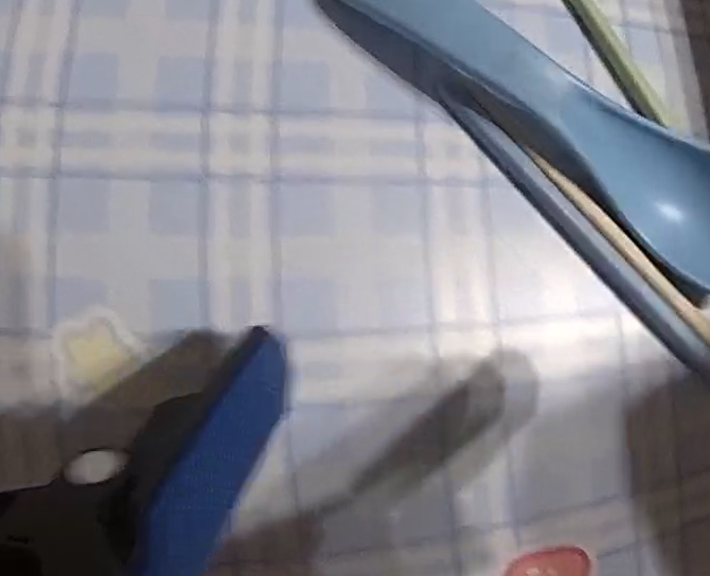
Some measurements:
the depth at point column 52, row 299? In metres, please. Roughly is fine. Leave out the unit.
0.13
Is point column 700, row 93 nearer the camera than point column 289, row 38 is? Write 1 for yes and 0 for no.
0
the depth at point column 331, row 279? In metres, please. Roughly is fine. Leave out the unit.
0.15
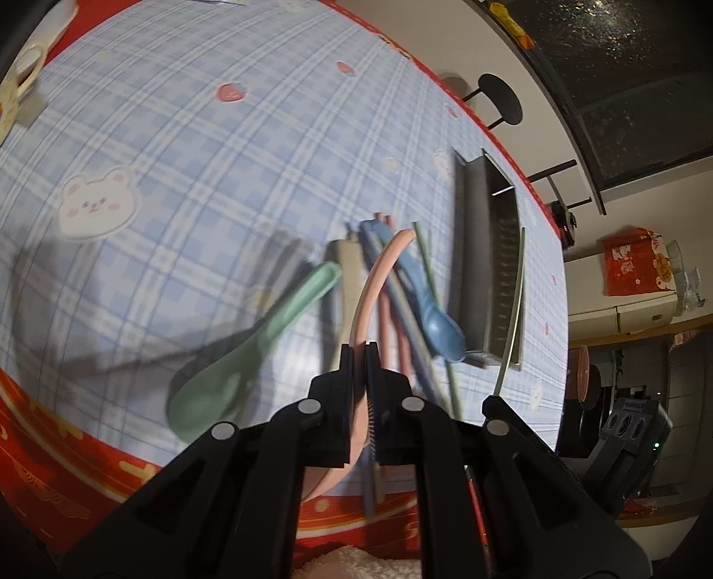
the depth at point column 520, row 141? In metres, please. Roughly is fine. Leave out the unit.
1.10
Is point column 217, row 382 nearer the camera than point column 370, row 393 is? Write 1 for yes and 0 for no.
0
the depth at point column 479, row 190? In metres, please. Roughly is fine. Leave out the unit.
0.31
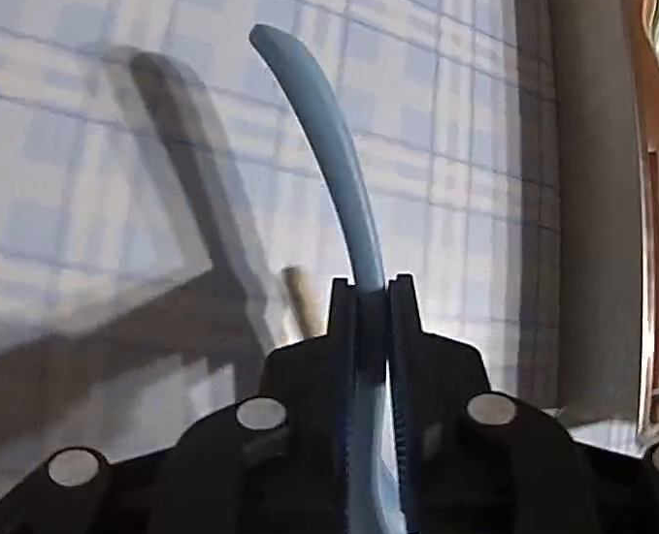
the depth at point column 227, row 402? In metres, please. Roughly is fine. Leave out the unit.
0.15
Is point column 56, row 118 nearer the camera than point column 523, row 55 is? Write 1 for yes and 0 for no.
1
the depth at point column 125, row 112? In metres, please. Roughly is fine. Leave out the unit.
0.14
